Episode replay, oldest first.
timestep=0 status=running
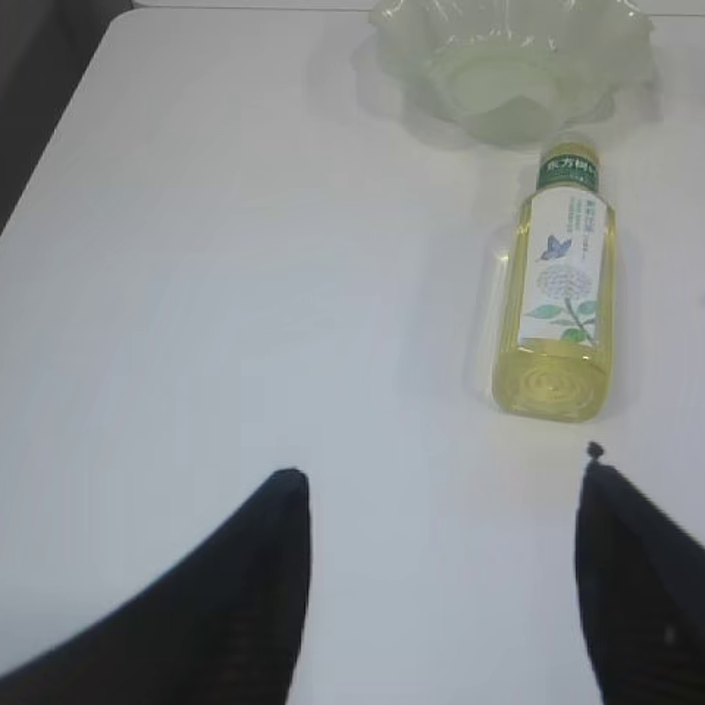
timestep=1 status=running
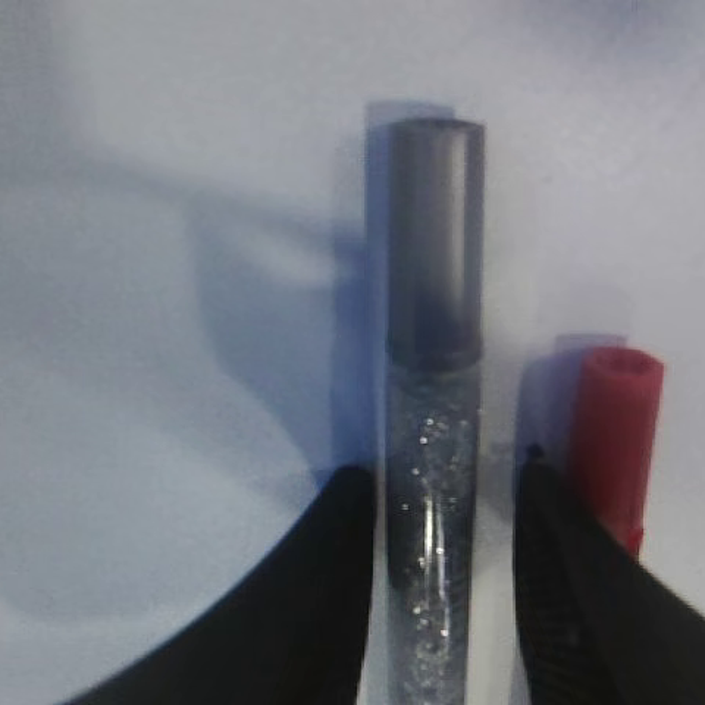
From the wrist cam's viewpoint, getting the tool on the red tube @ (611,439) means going up.
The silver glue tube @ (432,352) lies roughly 0.04m from the fingertips.
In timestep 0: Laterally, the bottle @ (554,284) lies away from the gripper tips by 0.06m to the right.
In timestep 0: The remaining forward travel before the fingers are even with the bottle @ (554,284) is 0.27m.
